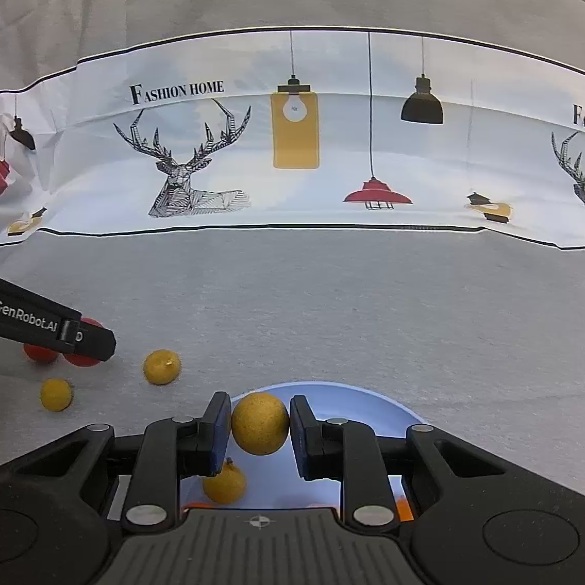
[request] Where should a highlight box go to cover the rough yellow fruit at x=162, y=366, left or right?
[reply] left
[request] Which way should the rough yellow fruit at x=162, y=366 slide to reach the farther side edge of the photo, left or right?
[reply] right
